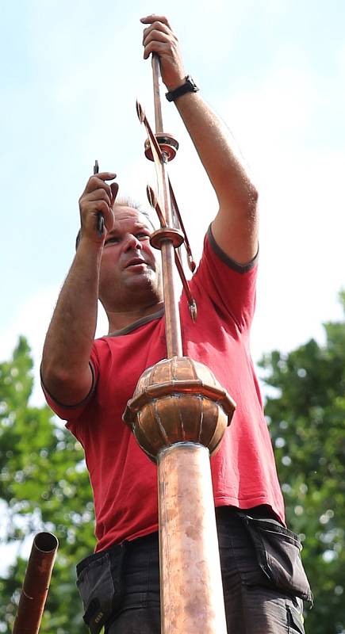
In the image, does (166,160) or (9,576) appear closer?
(166,160)

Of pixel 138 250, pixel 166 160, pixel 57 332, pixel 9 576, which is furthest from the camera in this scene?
pixel 9 576

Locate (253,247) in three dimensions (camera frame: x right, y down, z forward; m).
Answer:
(0.27, -0.23, 5.93)

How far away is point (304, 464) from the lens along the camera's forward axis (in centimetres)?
3168

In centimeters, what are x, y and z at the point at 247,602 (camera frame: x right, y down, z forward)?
(20, 78, 486)

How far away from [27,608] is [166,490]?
2.41 metres

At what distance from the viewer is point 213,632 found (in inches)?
119

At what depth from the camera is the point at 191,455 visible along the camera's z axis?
11.4 feet

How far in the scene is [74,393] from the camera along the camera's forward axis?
225 inches

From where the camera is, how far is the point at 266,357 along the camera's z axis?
35.5 metres

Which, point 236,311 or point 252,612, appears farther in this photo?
point 236,311

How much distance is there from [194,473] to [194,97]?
2386 mm

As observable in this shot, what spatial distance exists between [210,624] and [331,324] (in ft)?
104

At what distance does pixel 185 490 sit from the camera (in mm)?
3354

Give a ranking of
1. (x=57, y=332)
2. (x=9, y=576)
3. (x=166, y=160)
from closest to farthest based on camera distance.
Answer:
(x=166, y=160) < (x=57, y=332) < (x=9, y=576)

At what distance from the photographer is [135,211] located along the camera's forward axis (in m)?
7.56

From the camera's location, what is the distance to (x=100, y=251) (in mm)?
5514

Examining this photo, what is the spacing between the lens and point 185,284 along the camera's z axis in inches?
184

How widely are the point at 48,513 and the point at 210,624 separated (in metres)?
30.3

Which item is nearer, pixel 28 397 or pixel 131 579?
pixel 131 579

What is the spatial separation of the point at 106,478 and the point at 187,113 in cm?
117

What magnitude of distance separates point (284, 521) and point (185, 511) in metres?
2.13

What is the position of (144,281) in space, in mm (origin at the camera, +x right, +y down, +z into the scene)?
(-109, -139, 7034)
